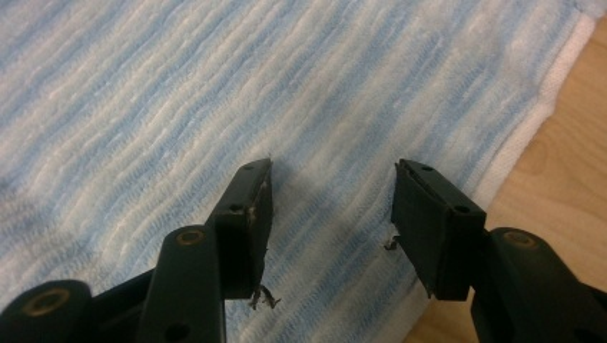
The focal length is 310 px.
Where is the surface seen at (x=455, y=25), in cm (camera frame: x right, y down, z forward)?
(6.2, -5.9, 12.4)

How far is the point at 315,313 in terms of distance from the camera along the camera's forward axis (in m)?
0.105

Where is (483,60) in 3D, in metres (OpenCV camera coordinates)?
(0.071, -0.043, 0.121)

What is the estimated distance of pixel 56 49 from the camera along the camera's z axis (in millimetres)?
126

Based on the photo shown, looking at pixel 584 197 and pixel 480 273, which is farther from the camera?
pixel 584 197

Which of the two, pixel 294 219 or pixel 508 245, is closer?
pixel 508 245

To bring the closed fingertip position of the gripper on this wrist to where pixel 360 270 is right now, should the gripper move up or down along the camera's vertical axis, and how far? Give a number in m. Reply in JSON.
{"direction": "down", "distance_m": 0.028}

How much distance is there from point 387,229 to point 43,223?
124mm

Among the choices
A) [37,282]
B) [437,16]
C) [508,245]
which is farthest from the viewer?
[437,16]

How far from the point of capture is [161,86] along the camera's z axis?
0.399 ft

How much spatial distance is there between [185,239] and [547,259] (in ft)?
0.241

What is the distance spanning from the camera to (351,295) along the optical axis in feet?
0.349

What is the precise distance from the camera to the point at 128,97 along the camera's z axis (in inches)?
4.76

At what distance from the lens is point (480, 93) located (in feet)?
0.390

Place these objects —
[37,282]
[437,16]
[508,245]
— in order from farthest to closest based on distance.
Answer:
1. [437,16]
2. [37,282]
3. [508,245]

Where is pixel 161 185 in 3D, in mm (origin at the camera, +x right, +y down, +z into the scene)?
(-52, 5, 114)

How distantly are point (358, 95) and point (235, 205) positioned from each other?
0.232 ft

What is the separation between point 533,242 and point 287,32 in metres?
0.108

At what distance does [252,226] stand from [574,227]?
114 mm

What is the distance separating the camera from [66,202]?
11.4cm

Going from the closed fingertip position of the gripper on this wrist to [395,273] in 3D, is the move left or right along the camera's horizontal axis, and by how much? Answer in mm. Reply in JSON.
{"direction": "right", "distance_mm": 23}

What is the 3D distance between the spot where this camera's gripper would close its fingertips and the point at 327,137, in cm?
2.0

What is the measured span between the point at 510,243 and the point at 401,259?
47mm

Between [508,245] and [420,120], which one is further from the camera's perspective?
[420,120]

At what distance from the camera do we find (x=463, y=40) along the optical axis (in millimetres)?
123

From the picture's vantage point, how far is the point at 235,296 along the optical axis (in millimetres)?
73

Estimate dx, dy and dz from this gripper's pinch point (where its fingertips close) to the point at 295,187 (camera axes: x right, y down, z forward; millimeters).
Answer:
(-11, 0, 1)
